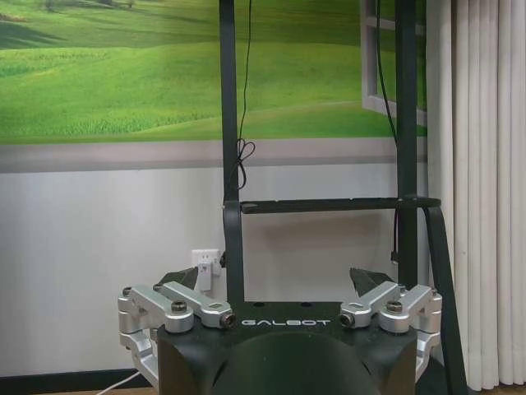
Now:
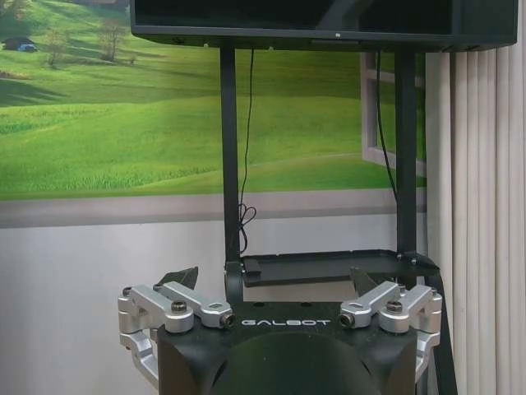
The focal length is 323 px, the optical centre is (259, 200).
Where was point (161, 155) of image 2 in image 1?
[159, 101]
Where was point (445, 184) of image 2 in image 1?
[446, 126]
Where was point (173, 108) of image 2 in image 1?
[171, 53]
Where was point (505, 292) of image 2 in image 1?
[506, 236]
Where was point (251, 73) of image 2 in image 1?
[251, 18]
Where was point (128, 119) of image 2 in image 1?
[126, 64]
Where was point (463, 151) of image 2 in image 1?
[464, 93]
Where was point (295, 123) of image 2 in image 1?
[294, 70]
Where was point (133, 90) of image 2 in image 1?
[131, 35]
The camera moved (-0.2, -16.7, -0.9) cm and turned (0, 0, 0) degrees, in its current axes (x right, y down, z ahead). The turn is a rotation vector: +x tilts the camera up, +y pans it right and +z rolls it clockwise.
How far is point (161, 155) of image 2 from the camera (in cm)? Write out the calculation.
Match in image 1: (159, 101)
Lens distortion: small
Without the rotation = (159, 101) rotated by (0, 0, 0) degrees = (159, 101)
Disparity in y = 101 - 155 = -54 px
Pixels from centre = 101 - 200 = -99 px
Depth = (focal length · move down - pixels from centre · move ahead) / disparity = (323 · (-16.7) - (-99) · (-0.9)) / (-54) = (-5394.1 - 89.1) / (-54) = -5483.2 / (-54) = 101.5 cm
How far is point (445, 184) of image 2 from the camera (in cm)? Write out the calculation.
Match in image 1: (446, 126)
Lens distortion: small
Without the rotation = (446, 126) rotated by (0, 0, 0) degrees = (446, 126)
Disparity in y = 126 - 184 = -58 px
Pixels from centre = 126 - 200 = -74 px
Depth = (focal length · move down - pixels from centre · move ahead) / disparity = (323 · (-16.7) - (-74) · (-0.9)) / (-58) = (-5394.1 - 66.6) / (-58) = -5460.7 / (-58) = 94.1 cm
